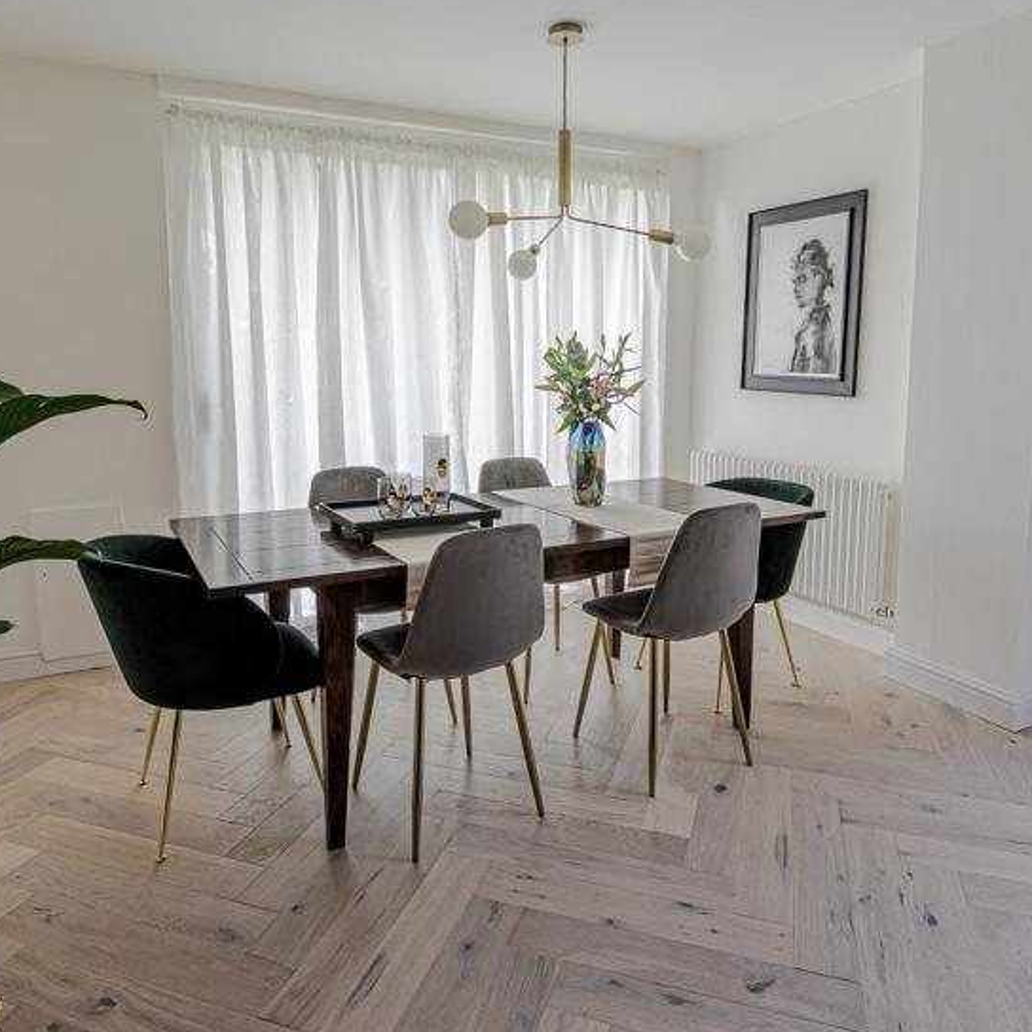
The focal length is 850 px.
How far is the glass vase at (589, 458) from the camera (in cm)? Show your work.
Endpoints: (587, 419), (587, 506)
Actual size ≈ 32.4 cm
Size in the image = 506 − 419 = 87 px
Distance from the camera = focal length × actual size / size in the image = 850 × 32.4 / 87 = 316.6 cm
